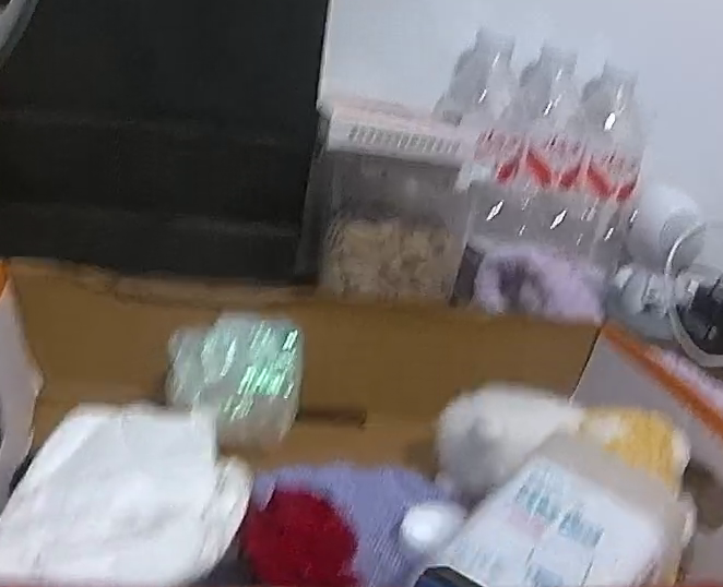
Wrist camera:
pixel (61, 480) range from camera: 25.4 cm
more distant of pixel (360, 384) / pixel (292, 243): pixel (292, 243)
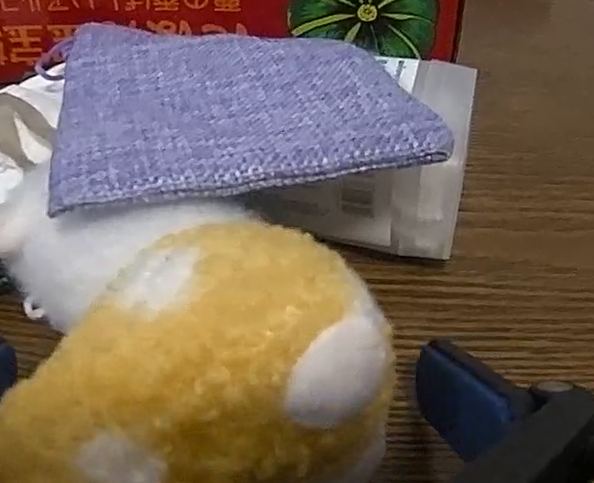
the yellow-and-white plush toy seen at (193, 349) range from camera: 11.6 cm
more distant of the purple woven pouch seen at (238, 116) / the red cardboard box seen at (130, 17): the red cardboard box
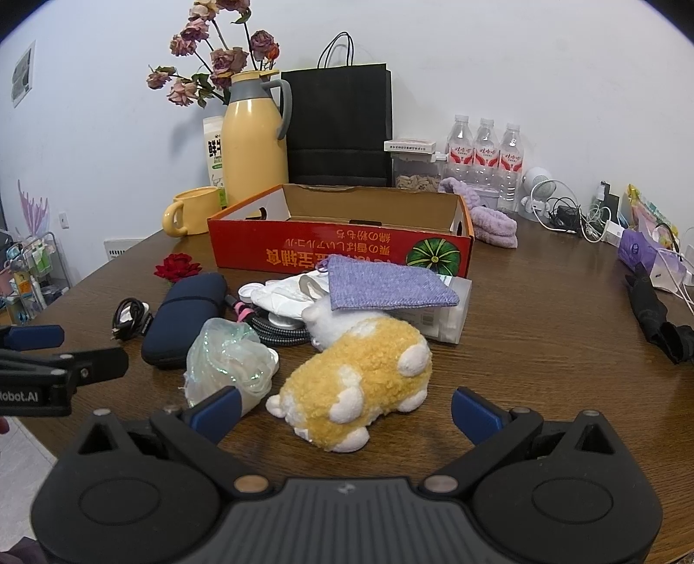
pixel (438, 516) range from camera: 4.8 cm
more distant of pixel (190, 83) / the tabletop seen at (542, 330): pixel (190, 83)
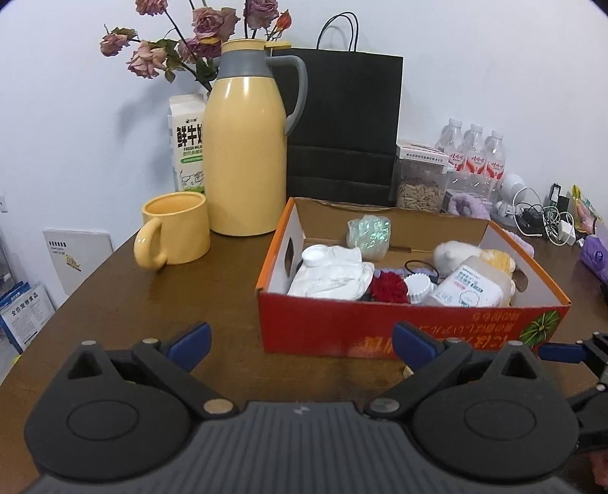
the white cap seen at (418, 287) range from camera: 30.5 cm
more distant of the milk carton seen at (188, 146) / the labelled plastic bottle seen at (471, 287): the milk carton
